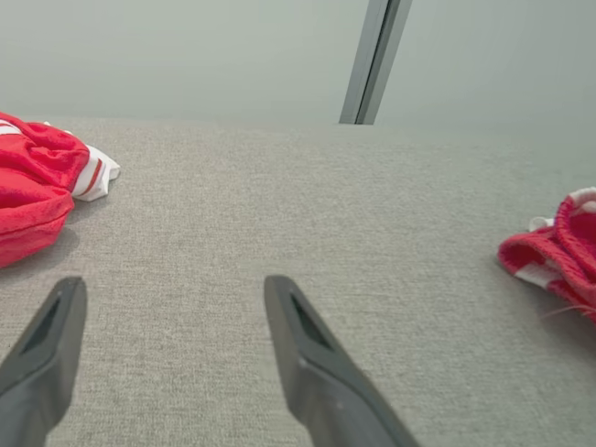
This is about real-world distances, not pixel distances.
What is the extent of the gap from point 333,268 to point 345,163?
127mm

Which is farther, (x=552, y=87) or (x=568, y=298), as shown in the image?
(x=552, y=87)

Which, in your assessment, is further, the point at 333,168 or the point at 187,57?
the point at 187,57

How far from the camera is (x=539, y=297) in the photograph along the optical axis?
10.56 inches

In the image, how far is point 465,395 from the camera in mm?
209

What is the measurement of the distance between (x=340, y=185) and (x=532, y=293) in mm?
126

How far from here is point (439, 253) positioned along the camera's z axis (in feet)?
0.930

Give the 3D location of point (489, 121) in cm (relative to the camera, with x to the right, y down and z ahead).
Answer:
(29.0, -15.9, 78.3)

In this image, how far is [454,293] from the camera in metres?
0.257

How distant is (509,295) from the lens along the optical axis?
10.41 inches

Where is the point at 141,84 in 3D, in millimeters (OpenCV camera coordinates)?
(-216, -197, 603)

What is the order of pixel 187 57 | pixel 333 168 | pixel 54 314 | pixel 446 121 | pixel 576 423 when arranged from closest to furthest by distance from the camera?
pixel 54 314, pixel 576 423, pixel 333 168, pixel 187 57, pixel 446 121

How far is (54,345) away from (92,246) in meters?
0.171

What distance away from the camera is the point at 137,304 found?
206 mm

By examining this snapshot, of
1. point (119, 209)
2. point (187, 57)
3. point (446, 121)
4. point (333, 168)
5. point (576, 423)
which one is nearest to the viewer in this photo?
point (576, 423)

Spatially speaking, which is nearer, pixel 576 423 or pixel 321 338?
pixel 321 338

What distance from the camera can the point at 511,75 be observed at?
74.6cm

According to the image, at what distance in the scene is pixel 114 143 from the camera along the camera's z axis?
1.122ft

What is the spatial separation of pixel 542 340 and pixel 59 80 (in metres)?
0.606

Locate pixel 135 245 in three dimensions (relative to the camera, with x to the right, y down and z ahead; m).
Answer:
(-0.089, 0.013, 0.237)

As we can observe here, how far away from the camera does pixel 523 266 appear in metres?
0.278

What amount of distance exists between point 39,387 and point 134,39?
1.953 ft

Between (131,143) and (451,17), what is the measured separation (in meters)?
0.512
